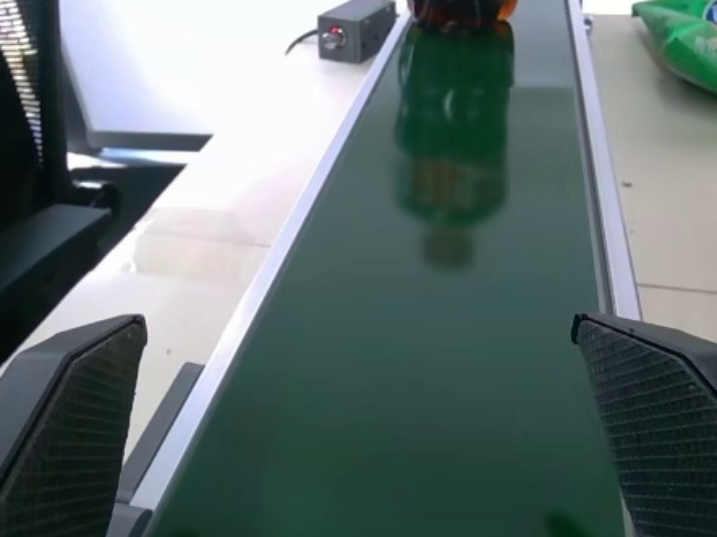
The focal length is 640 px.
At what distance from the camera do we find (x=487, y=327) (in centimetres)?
15.2

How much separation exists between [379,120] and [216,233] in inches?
4.94

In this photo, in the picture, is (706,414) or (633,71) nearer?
(706,414)

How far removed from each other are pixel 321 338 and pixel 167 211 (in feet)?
0.77

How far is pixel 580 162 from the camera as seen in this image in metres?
0.21

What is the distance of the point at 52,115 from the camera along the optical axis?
67.8cm

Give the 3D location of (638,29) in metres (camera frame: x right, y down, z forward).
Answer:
(0.227, -0.195, 0.539)

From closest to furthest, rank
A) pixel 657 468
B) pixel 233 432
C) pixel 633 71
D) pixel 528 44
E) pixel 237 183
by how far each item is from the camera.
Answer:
pixel 657 468 → pixel 233 432 → pixel 528 44 → pixel 237 183 → pixel 633 71

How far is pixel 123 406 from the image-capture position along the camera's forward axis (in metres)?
0.09

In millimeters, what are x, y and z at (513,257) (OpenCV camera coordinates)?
(41, -3, 174)

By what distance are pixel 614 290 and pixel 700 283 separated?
14.6 cm

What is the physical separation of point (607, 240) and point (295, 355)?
92mm

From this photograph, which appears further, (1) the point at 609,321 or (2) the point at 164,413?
(2) the point at 164,413

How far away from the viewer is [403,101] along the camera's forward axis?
0.863ft

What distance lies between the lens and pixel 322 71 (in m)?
0.53

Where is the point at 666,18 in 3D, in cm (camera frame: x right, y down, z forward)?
(21.2, -17.4, 46.1)

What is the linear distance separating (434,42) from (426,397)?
23.3 cm

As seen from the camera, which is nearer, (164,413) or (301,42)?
(164,413)

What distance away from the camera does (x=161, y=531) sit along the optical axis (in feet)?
0.36

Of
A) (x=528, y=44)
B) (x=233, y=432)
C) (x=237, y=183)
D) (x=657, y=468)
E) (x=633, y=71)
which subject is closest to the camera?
(x=657, y=468)

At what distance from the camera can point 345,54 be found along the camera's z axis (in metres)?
0.54

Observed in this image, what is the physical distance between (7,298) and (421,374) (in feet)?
1.54

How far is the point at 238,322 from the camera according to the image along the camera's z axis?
155 millimetres
